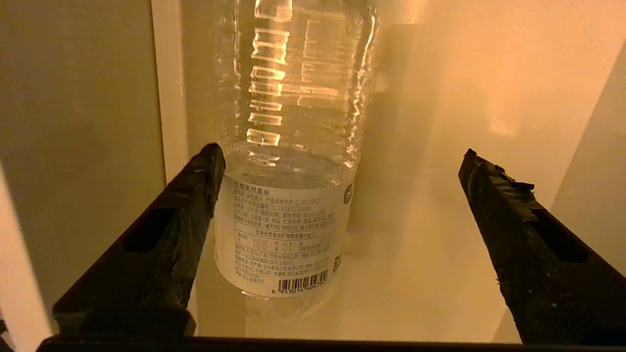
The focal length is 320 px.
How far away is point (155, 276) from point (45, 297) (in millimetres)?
74

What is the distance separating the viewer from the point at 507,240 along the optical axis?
3.60 inches

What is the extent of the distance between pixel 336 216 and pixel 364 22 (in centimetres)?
9.3

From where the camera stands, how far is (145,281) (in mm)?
64

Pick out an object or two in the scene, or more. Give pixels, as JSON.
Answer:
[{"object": "bottle", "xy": [293, 146]}]

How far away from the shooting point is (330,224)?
15.2cm

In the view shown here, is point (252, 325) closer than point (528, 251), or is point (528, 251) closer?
point (528, 251)

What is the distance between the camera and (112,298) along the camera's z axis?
60 mm

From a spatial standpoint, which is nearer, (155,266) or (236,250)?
(155,266)

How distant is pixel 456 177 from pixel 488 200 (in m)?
0.08

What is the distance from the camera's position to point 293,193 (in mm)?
136

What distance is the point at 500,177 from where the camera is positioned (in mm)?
107

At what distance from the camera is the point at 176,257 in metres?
0.08

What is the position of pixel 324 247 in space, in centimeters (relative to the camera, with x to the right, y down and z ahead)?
(0.5, 3.4, 15.4)

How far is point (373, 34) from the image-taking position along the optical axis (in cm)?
15.3

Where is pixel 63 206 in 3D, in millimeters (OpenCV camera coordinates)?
(-87, 10, 108)

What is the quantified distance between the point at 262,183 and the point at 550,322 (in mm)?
105

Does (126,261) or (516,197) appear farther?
(516,197)
